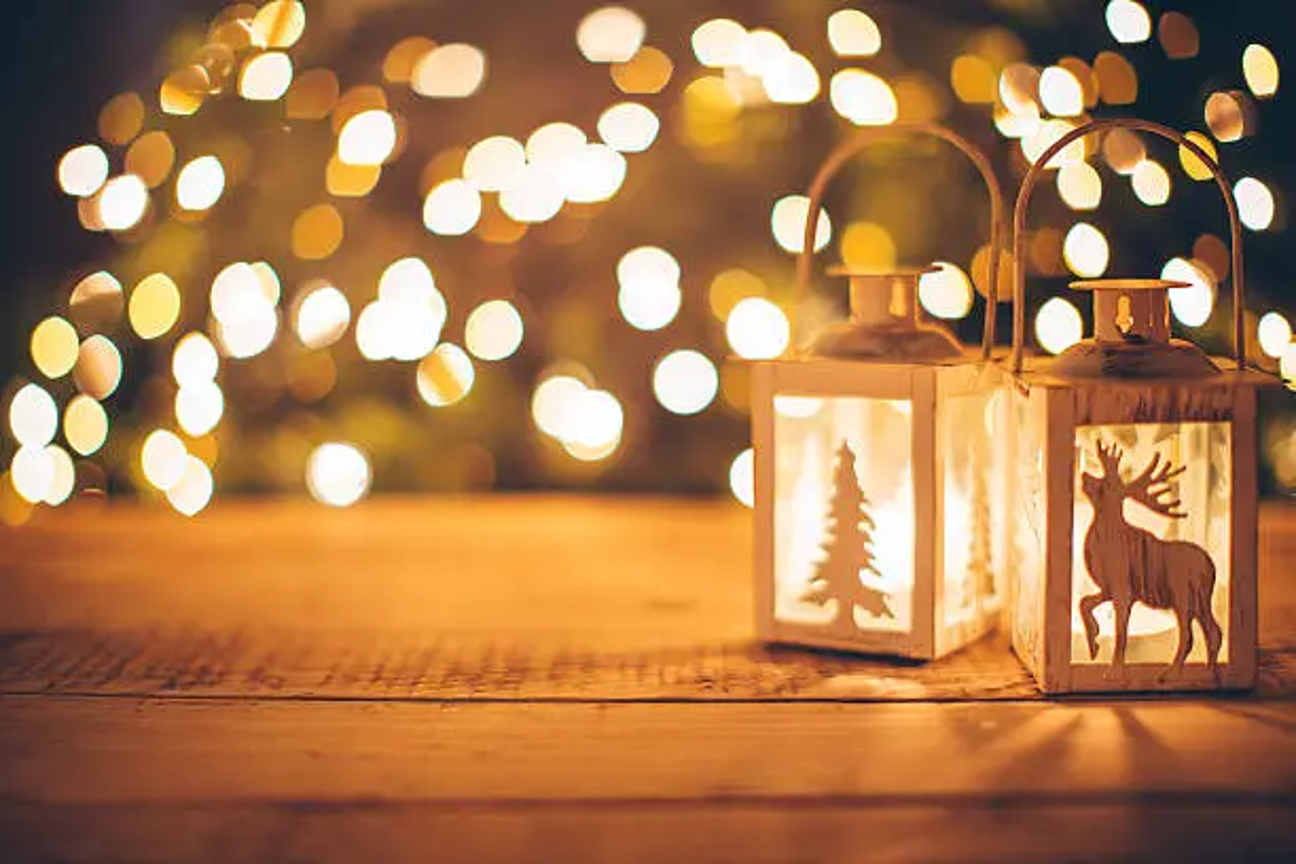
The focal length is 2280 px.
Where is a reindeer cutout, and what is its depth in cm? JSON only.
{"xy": [1144, 560], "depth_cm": 66.9}
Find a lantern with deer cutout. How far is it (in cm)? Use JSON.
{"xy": [1134, 488], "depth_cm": 67.0}
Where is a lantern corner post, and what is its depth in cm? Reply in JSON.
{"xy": [1244, 543], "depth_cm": 67.5}
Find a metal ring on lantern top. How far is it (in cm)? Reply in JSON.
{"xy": [1136, 128], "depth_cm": 69.4}
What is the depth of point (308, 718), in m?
0.672
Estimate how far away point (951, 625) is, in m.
0.726
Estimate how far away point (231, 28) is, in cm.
89.6
